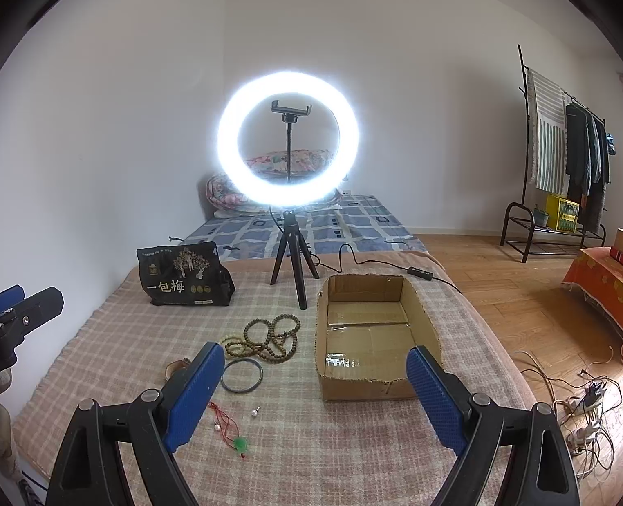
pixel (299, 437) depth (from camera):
0.253 metres
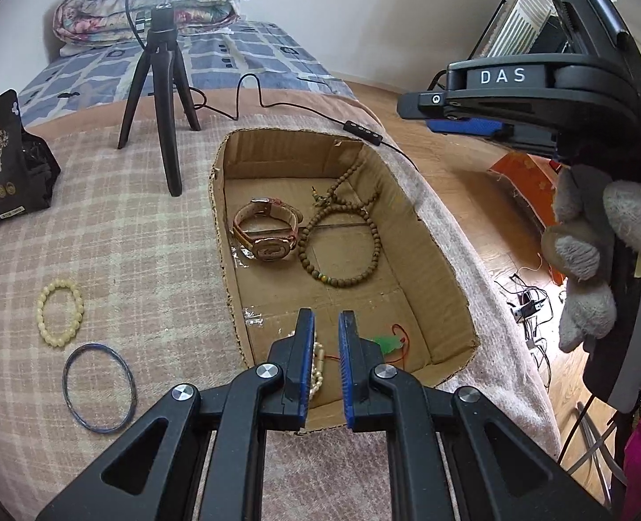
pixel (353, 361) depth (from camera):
0.084 metres
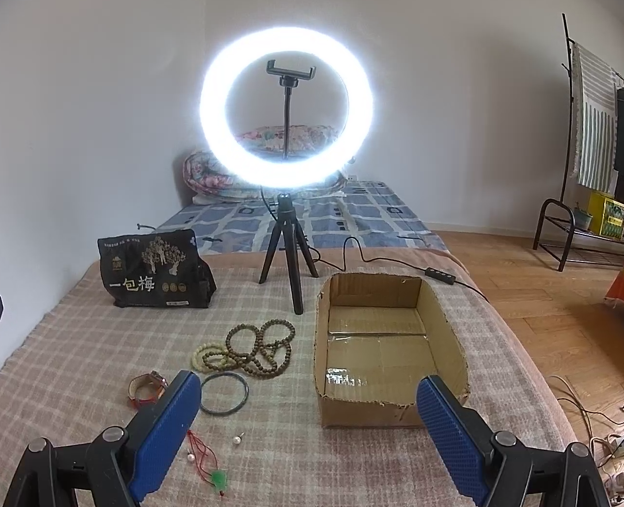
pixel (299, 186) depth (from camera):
0.483 metres
